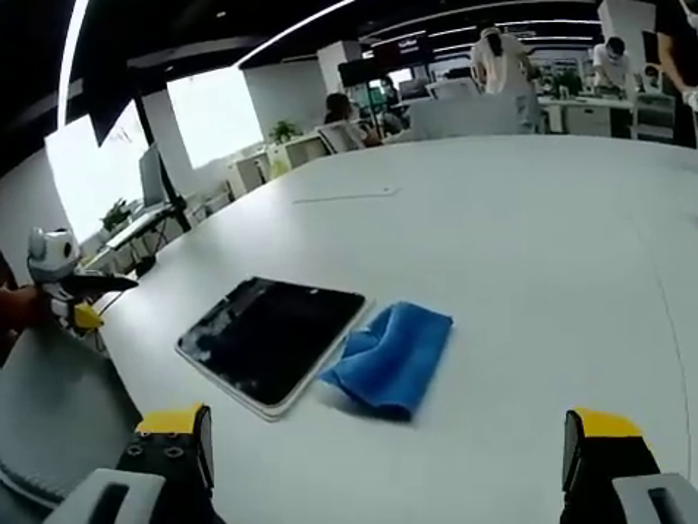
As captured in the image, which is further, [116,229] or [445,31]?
[445,31]

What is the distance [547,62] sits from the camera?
3.48m

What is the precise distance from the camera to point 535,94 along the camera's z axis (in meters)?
1.84

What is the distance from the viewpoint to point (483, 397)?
0.19 meters

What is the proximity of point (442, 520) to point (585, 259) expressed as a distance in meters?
0.31

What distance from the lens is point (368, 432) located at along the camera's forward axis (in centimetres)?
19.7

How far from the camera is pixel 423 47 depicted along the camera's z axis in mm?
2365

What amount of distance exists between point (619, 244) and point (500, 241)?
0.545 ft

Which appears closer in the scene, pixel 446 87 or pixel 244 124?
pixel 446 87

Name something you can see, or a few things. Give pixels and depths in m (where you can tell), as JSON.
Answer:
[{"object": "blue cleaning cloth", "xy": [392, 357], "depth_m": 0.222}, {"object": "big white table", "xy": [531, 300], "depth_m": 0.257}, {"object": "mirror", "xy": [270, 341]}]

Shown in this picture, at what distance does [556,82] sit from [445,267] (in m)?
3.17

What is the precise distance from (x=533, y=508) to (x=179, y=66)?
20.879 ft

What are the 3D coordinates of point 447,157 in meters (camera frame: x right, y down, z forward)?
(0.279, -0.302, 0.818)

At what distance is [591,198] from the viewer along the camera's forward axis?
39.2cm

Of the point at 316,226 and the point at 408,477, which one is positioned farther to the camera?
the point at 316,226

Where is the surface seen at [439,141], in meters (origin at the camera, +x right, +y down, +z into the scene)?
(0.341, -0.470, 1.095)

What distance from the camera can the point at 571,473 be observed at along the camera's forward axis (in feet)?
0.20

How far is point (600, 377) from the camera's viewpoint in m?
0.16
